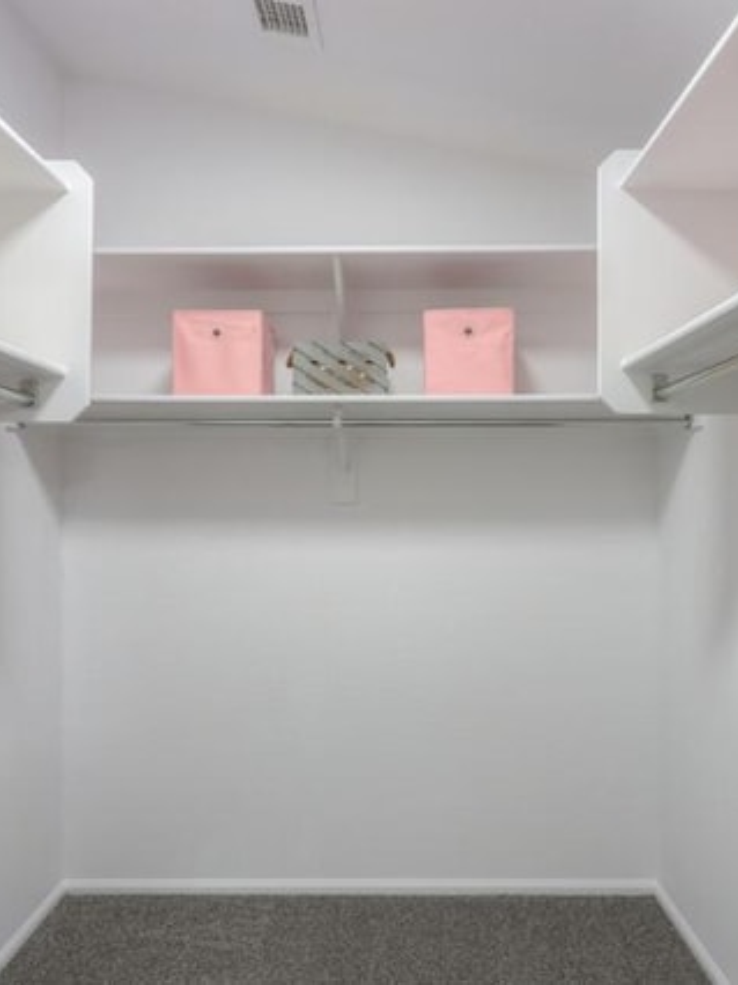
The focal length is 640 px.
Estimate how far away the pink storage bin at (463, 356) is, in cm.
189.6
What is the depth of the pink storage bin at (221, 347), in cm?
191.6
